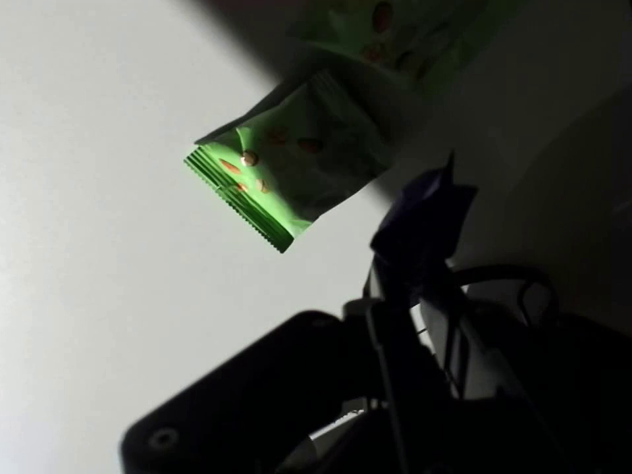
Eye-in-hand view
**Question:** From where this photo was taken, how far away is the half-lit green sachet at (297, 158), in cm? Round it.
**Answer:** I'd estimate 28 centimeters.

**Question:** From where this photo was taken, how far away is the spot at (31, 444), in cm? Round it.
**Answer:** I'd estimate 53 centimeters.

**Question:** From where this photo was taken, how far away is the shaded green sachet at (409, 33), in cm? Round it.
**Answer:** I'd estimate 24 centimeters.

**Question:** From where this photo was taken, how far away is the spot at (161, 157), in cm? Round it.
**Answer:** I'd estimate 29 centimeters.

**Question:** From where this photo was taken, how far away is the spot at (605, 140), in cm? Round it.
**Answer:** I'd estimate 34 centimeters.

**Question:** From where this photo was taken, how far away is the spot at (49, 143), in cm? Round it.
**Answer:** I'd estimate 27 centimeters.

